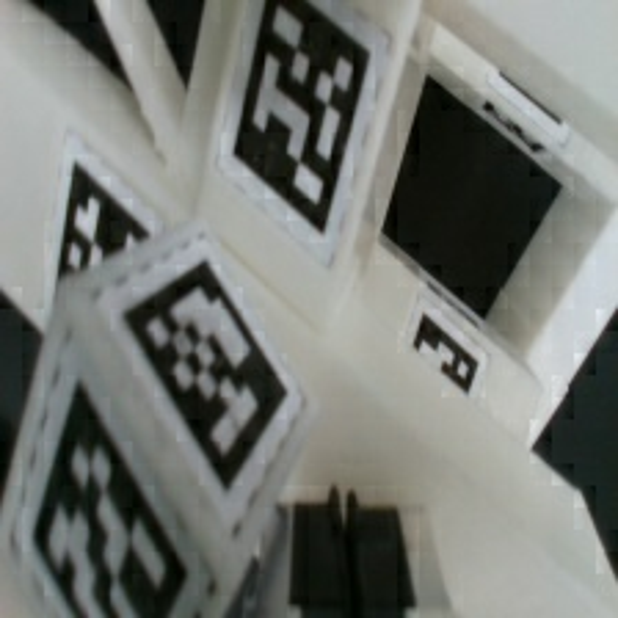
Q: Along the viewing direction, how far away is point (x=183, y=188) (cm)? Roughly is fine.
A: 8 cm.
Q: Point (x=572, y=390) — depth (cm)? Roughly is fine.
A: About 22 cm from the camera.
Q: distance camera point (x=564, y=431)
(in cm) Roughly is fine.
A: 22 cm or so.
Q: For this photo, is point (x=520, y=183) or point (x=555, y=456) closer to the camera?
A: That's point (x=520, y=183).
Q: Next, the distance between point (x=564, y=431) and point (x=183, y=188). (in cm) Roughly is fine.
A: Estimated: 21 cm.
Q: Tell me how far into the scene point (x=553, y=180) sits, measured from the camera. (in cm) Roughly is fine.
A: That's 19 cm.
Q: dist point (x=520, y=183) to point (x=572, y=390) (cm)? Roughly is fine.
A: About 7 cm, straight-line.
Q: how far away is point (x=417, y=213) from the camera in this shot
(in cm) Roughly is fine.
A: Its depth is about 19 cm.
